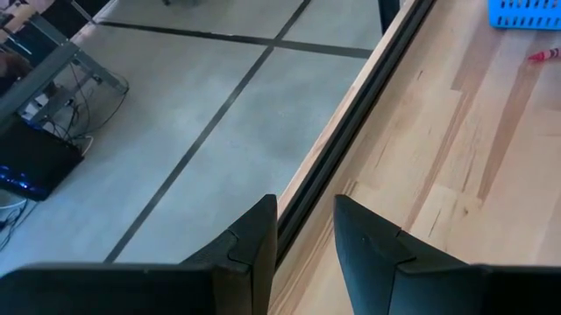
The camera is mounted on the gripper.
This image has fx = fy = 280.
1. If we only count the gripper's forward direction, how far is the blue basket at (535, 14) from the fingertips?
0.232 m.
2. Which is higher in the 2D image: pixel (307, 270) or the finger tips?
The finger tips.
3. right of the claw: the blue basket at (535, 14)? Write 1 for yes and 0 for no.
1
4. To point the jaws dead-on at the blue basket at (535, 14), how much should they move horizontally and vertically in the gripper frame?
Right by 0.252 m, up by 0.098 m.
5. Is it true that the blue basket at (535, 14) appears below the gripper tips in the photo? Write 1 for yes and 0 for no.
0.
